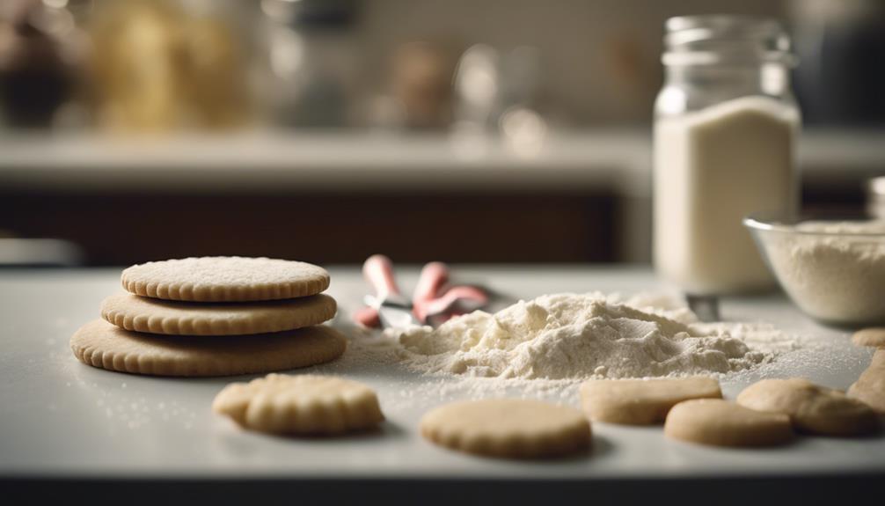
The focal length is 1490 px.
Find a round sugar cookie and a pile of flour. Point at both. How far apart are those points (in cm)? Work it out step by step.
Round sugar cookie: pixel (203, 351), depth ≈ 45.9 cm
Pile of flour: pixel (577, 341), depth ≈ 45.9 cm
Offset across the image ≈ 11.5 cm
Depth offset = 45.9 - 45.9 = 0.0 cm
Straight-line distance = √(offset across the image² + depth offset²) = √(11.5² + 0.0²) = 11.5 cm
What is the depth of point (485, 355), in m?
0.47
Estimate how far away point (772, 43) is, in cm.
59.4
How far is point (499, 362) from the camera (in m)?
0.46
